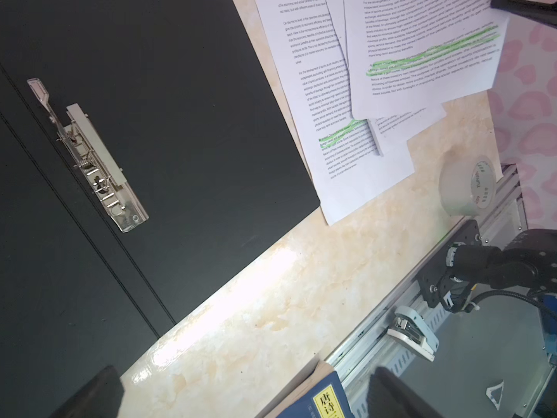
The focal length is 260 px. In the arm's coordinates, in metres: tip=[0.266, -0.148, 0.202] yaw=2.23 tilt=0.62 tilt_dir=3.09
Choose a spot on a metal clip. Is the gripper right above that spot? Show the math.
Metal clip: at (78, 134)
Spot straight below the gripper: (161, 282)
Offset right in the picture ≈ -0.072 m
Offset up in the picture ≈ 0.131 m
Picture right, in the arm's axes = (cos(yaw), sin(yaw)) = (cos(2.23), sin(2.23)) = (-0.612, 0.790)
Picture up, in the arm's axes = (-sin(yaw), cos(yaw)) = (-0.790, -0.612)
Move = offset right * picture right + offset up * picture up = -0.072 * (-0.612, 0.790) + 0.131 * (-0.790, -0.612) = (-0.059, -0.137) m
Target = tip + move = (0.266, -0.148) + (-0.059, -0.137) = (0.207, -0.285) m
Length of the move = sqrt((-0.059)^2 + (-0.137)^2) = 0.149 m
Lined up (within 0.02 m)? 0.149 >= 0.02, so no
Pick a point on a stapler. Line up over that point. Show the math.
Stapler: at (409, 328)
Spot straight below the gripper: (161, 282)
Offset right in the picture ≈ 0.371 m
Offset up in the picture ≈ -0.095 m
Picture right, in the arm's axes = (cos(yaw), sin(yaw)) = (cos(2.23), sin(2.23)) = (-0.612, 0.790)
Picture up, in the arm's axes = (-sin(yaw), cos(yaw)) = (-0.790, -0.612)
Move = offset right * picture right + offset up * picture up = 0.371 * (-0.612, 0.790) + (-0.095) * (-0.790, -0.612) = (-0.152, 0.351) m
Target = tip + move = (0.266, -0.148) + (-0.152, 0.351) = (0.114, 0.203) m
Length of the move = sqrt((-0.152)^2 + 0.351^2) = 0.382 m
Lined up already (within 0.02 m)? 0.382 >= 0.02, so no
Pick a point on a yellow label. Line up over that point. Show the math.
Yellow label: at (326, 401)
Spot straight below the gripper: (161, 282)
Offset right in the picture ≈ 0.208 m
Offset up in the picture ≈ -0.162 m
Picture right, in the arm's axes = (cos(yaw), sin(yaw)) = (cos(2.23), sin(2.23)) = (-0.612, 0.790)
Picture up, in the arm's axes = (-sin(yaw), cos(yaw)) = (-0.790, -0.612)
Move = offset right * picture right + offset up * picture up = 0.208 * (-0.612, 0.790) + (-0.162) * (-0.790, -0.612) = (0.001, 0.263) m
Target = tip + move = (0.266, -0.148) + (0.001, 0.263) = (0.267, 0.115) m
Length of the move = sqrt(0.001^2 + 0.263^2) = 0.263 m
Lined up already (within 0.02 m)? 0.263 >= 0.02, so no
